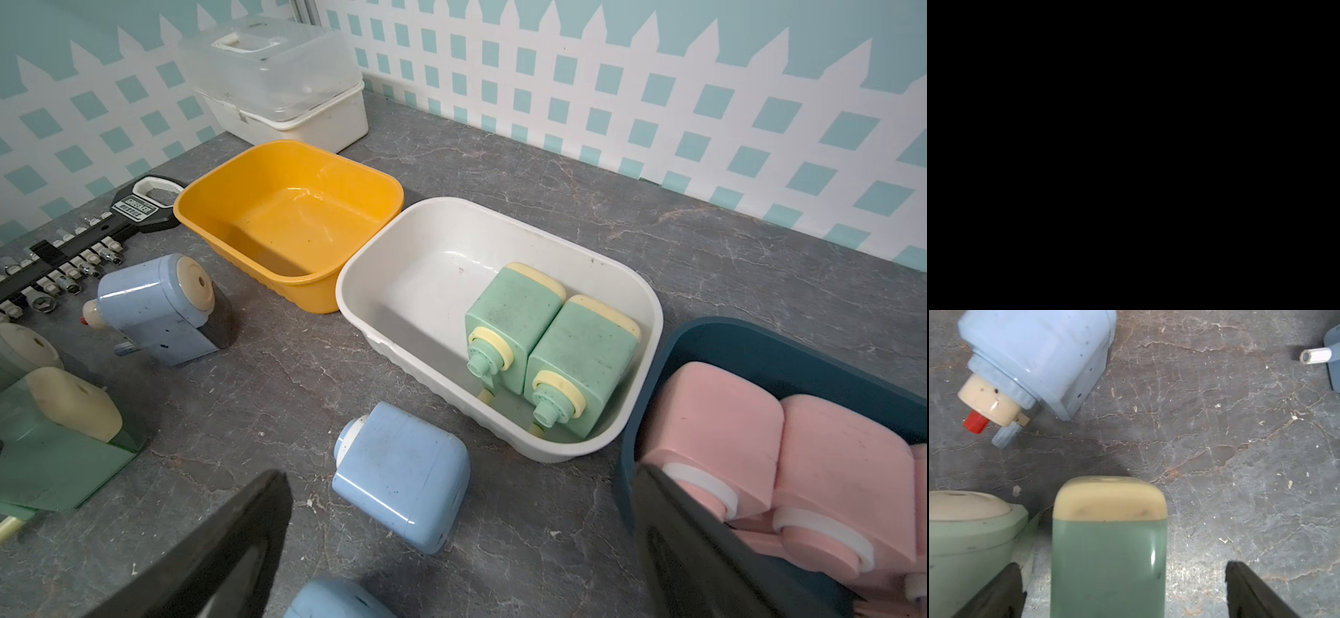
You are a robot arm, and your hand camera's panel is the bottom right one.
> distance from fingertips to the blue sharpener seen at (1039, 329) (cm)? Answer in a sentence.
From the fingertips, the distance to the blue sharpener seen at (1039, 329) comes to 10.0cm.
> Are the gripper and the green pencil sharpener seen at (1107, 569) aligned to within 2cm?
Yep.
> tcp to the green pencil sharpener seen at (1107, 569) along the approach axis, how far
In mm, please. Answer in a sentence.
The approach-axis offset between the TCP and the green pencil sharpener seen at (1107, 569) is 6mm.
